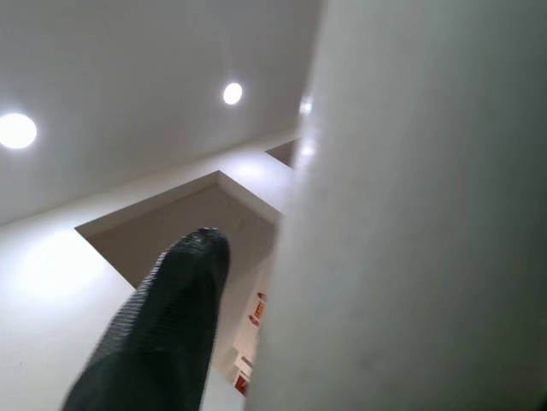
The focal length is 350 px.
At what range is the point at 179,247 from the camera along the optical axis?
0.079 metres

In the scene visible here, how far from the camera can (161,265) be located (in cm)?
7.3
